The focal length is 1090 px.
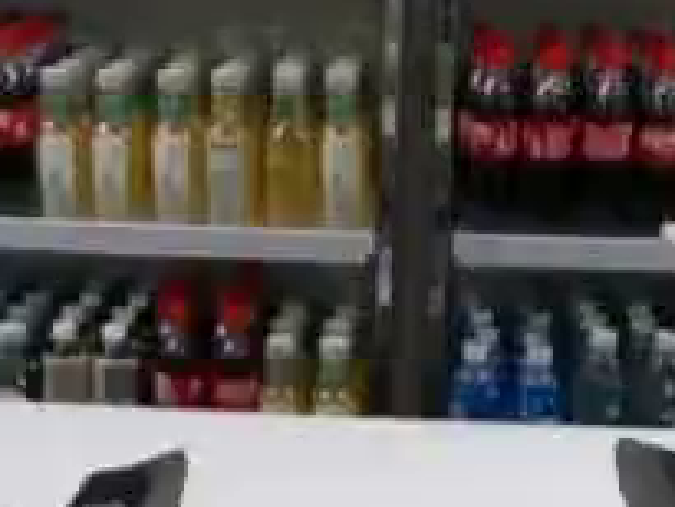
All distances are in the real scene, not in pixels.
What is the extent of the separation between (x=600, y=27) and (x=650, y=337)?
452 mm

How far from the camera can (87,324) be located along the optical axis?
1.507m

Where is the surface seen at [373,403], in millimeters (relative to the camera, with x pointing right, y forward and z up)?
(49, 1441, -197)

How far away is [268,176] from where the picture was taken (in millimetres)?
1398

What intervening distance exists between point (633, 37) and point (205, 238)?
60.8 centimetres

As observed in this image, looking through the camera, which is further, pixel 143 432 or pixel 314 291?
pixel 314 291

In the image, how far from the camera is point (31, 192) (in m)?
1.442

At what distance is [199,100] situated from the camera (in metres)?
1.410

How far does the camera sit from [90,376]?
1.447m

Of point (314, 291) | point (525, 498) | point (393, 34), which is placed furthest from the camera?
point (314, 291)

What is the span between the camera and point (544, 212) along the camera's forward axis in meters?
1.376

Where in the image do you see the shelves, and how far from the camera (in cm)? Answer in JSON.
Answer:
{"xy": [271, 238], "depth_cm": 137.0}

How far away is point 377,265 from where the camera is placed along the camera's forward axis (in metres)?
1.344

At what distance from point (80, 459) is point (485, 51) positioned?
2.992 feet

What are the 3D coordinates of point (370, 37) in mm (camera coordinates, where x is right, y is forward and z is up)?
(51, 1658, 327)

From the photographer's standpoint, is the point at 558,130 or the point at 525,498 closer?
the point at 525,498

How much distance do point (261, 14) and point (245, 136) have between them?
0.343 meters

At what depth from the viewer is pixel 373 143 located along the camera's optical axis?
1384 mm
